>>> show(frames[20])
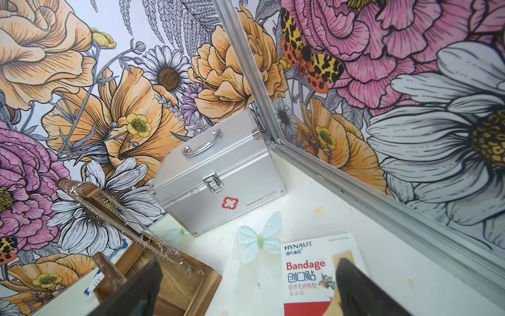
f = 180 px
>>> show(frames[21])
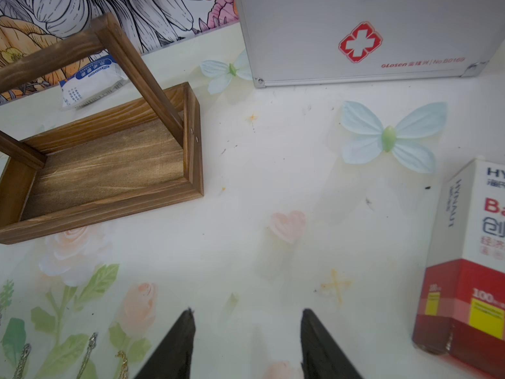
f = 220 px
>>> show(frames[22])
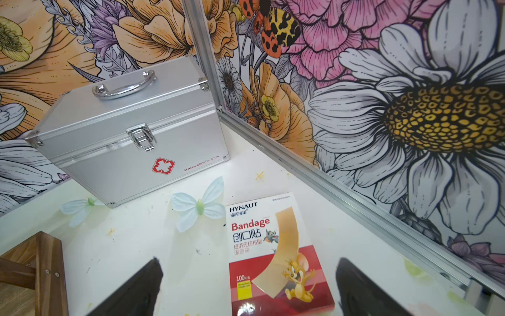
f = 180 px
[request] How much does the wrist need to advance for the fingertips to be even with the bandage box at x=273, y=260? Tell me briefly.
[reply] Around 7.7 cm to go.
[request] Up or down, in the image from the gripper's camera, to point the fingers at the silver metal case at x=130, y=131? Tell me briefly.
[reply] Should be up.
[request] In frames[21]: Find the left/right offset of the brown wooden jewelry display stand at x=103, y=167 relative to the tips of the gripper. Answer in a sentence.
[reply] That's 21.6 cm left.
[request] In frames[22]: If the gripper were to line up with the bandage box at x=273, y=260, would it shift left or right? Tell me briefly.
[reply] right
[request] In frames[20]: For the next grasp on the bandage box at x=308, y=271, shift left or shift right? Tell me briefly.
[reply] The bandage box at x=308, y=271? right.
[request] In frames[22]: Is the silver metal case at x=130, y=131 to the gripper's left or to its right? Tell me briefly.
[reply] Left, judging by the image.
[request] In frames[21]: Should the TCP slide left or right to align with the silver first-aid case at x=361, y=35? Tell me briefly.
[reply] Right.
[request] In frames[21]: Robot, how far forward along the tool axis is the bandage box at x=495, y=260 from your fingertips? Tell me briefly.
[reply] About 4.5 cm.
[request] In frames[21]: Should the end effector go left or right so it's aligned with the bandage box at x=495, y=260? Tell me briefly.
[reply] From what I can see, right.
